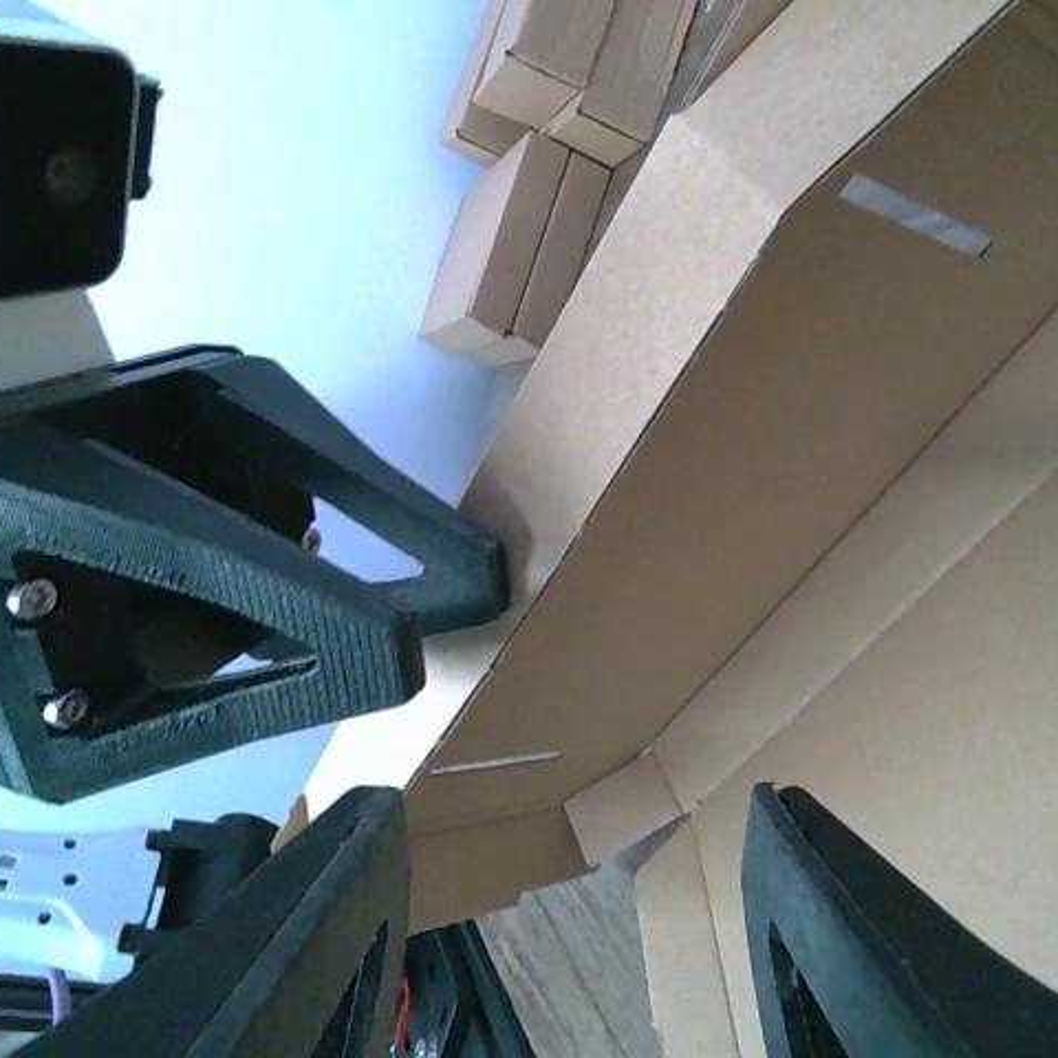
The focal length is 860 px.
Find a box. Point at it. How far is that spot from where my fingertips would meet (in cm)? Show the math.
Where the fingertips would meet: at (576, 839), depth ≈ 9.5 cm
Box: at (607, 120), depth ≈ 53.9 cm
Ahead = object depth - fingertip depth = 53.9 - 9.5 = 44.4 cm
Right of the fingertips ≈ 2.7 cm
Down from the fingertips ≈ -29.2 cm
Distance = sqrt(ahead^2 + right^2 + down^2) = sqrt(44.4^2 + 2.7^2 + (-29.2)^2) = 53.2 cm
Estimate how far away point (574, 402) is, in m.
0.145
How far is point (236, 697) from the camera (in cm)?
13.8
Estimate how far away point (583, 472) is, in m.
0.143
